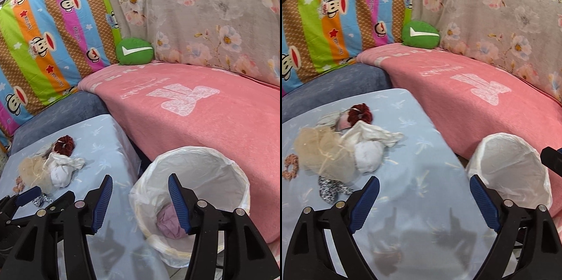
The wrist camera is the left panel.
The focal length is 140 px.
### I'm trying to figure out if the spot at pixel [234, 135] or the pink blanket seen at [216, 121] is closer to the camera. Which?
Closer: the spot at pixel [234, 135]

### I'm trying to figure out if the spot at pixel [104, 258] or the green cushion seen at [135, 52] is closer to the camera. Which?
Closer: the spot at pixel [104, 258]

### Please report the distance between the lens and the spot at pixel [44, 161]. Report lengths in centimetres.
33 cm from the camera.

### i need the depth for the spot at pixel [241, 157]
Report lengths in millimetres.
Roughly 242 mm.

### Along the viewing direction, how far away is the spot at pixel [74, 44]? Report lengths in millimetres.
Depth: 786 mm.

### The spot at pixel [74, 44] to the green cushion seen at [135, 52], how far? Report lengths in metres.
About 0.54 m.

